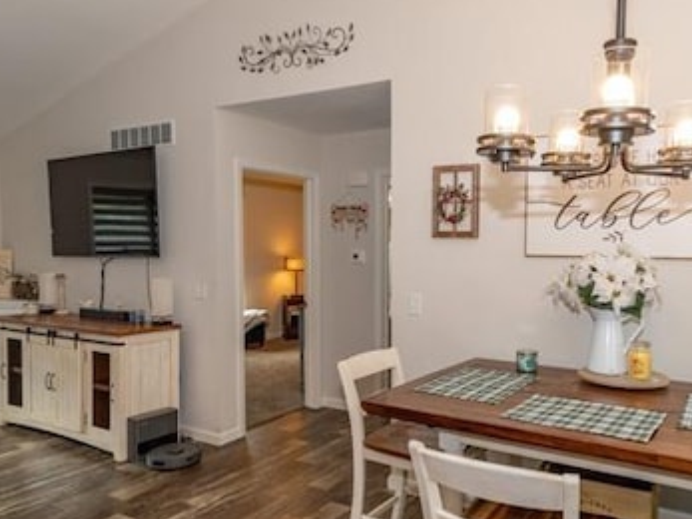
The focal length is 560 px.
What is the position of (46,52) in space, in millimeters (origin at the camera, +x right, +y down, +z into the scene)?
(-2086, -1470, 4598)

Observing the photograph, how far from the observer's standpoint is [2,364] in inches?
193

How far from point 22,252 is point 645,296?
5426 millimetres

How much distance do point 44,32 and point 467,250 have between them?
3.35 meters

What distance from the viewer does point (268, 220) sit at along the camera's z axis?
8623mm

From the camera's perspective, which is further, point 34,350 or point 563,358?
point 34,350

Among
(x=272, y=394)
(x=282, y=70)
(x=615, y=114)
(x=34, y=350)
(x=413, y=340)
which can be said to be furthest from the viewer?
(x=272, y=394)

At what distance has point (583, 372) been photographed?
224 centimetres

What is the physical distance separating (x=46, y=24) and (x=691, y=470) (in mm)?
4607

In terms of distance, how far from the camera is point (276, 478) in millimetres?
3552

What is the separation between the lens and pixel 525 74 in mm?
2728

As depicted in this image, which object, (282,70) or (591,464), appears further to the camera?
(282,70)

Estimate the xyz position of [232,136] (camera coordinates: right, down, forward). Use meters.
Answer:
(-0.75, -0.85, 4.22)

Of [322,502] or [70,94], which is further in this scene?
[70,94]

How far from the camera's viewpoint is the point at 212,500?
3.30 metres

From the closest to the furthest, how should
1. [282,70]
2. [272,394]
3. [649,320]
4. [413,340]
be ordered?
[649,320], [413,340], [282,70], [272,394]

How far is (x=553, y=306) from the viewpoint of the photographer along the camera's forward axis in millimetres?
2661

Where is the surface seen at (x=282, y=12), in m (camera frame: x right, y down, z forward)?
(-0.36, -1.54, 3.76)

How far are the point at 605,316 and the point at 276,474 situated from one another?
93.1 inches

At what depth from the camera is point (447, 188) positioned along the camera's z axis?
3.01 metres

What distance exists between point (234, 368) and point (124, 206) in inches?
55.9

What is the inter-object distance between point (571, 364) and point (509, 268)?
22.6 inches

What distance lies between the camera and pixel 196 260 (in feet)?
14.1
